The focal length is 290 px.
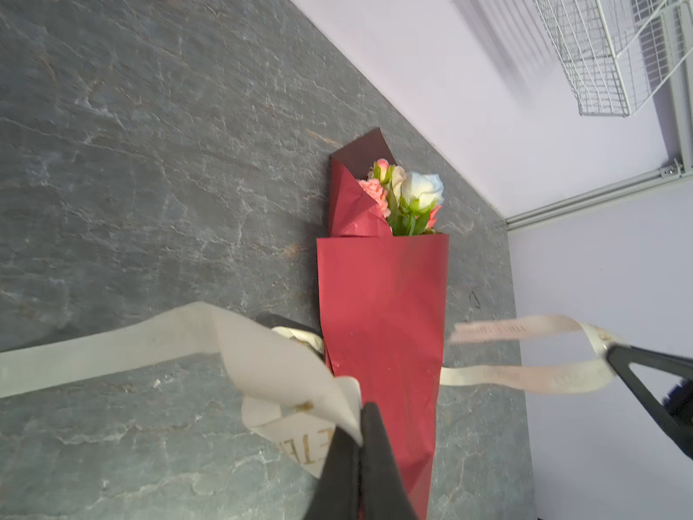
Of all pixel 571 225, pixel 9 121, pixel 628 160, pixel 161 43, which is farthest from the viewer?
pixel 571 225

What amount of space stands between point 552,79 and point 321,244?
56.0cm

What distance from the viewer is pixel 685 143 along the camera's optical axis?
58.0 cm

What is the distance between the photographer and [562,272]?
777 mm

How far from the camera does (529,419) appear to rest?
0.73m

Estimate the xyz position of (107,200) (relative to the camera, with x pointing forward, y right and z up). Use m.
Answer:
(0.245, -0.196, 0.045)

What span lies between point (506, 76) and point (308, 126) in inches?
16.06

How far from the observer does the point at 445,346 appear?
0.52 m

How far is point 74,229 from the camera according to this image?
228 millimetres

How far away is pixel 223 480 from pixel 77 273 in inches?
7.68

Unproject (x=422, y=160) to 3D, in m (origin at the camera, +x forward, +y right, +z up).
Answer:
(0.613, 0.164, 0.198)

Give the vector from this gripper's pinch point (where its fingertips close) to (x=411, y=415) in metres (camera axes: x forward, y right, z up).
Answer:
(0.259, 0.078, -0.126)

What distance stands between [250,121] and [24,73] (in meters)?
0.18

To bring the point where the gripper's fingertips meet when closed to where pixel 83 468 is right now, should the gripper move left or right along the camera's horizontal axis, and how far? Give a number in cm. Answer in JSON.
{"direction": "left", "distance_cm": 18.0}

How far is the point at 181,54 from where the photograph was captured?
312 millimetres

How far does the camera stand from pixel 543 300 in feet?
2.60

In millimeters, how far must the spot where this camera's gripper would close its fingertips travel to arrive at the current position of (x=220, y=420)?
220

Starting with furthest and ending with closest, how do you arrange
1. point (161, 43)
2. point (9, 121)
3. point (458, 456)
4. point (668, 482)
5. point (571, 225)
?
1. point (571, 225)
2. point (668, 482)
3. point (458, 456)
4. point (161, 43)
5. point (9, 121)

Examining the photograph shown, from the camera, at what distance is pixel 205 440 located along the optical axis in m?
0.25

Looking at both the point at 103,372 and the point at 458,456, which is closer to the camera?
the point at 103,372

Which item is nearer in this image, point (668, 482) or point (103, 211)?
point (103, 211)

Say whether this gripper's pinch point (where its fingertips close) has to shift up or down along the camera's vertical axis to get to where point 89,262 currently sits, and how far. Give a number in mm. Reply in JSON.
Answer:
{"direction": "up", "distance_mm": 48}

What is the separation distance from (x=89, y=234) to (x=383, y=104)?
0.49m

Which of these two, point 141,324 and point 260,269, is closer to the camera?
point 141,324

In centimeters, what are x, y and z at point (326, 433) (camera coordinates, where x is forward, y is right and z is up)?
(9.9, -0.6, -5.4)

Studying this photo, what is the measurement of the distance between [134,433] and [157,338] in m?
0.07

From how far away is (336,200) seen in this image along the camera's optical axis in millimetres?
362
